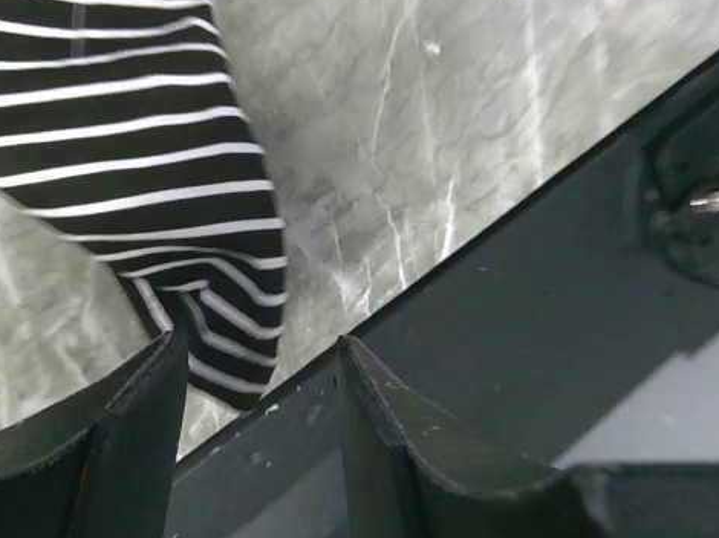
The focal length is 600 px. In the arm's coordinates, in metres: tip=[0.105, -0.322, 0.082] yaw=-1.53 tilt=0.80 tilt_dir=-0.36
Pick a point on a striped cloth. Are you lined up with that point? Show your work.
Striped cloth: at (43, 35)
Going straight down, the gripper lands at: (239, 330)
Gap right in the picture ≈ -0.047 m
Gap up in the picture ≈ 0.079 m
Picture right, in the arm's axes = (cos(yaw), sin(yaw)) = (cos(-1.53), sin(-1.53)) = (0.041, -0.999)
Picture up, in the arm's axes = (-sin(yaw), cos(yaw)) = (0.999, 0.041)
Move = gap right · picture right + gap up · picture up = -0.047 · (0.041, -0.999) + 0.079 · (0.999, 0.041) = (0.077, 0.050) m
Target = tip + move = (0.105, -0.322) + (0.077, 0.050) = (0.182, -0.272) m
Length of the move = √(0.077² + 0.050²) = 0.092 m
Lined up (within 0.02 m)? 0.092 ≥ 0.02, so no
